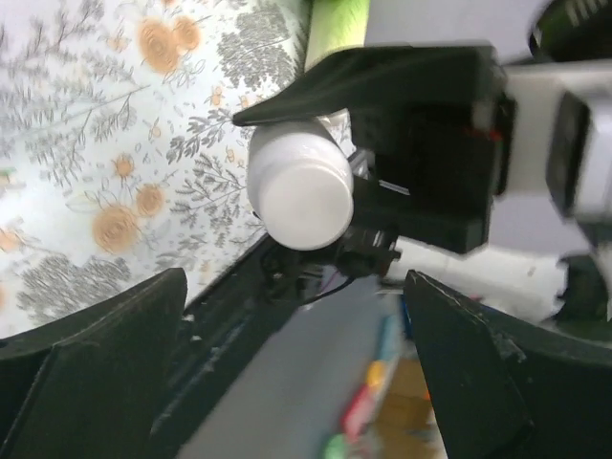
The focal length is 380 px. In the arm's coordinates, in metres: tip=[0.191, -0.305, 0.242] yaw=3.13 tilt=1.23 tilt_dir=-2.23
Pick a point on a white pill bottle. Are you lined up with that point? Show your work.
White pill bottle: at (298, 172)
Where the gripper would land if lowered vertically: (26, 252)
Error right in the image ≈ 0.002 m
Error up in the image ≈ 0.042 m
Image right, in the arm's axes = (cos(yaw), sin(yaw)) = (cos(3.13), sin(3.13)) = (-1.000, 0.012)
Image up, in the arm's axes = (-sin(yaw), cos(yaw)) = (-0.012, -1.000)
Move = error right · image right + error up · image up = 0.002 · (-1.000, 0.012) + 0.042 · (-0.012, -1.000) = (-0.003, -0.042) m
Goal = tip + move = (0.191, -0.305) + (-0.003, -0.042) = (0.188, -0.347) m
Length of the move = √((-0.003)² + (-0.042)²) = 0.042 m
Lined up (within 0.02 m)? 0.042 ≥ 0.02, so no
